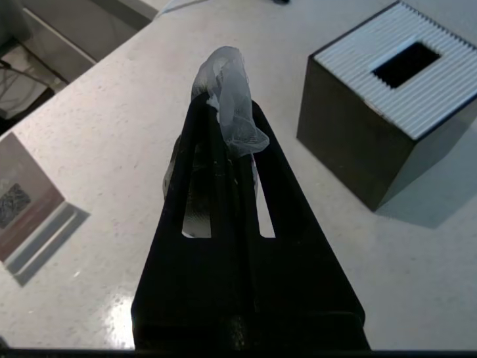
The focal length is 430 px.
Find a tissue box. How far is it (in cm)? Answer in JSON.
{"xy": [401, 85], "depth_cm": 40.0}
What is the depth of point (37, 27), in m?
1.441
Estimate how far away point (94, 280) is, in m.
0.480
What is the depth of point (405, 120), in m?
0.377
